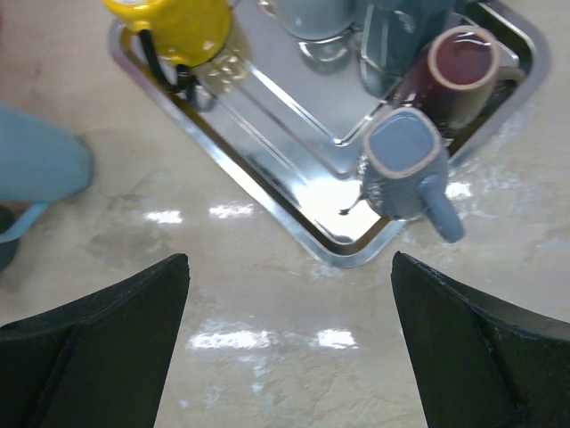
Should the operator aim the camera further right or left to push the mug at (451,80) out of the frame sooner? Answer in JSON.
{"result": "left"}
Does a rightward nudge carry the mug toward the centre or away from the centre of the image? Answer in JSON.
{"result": "away from the centre"}
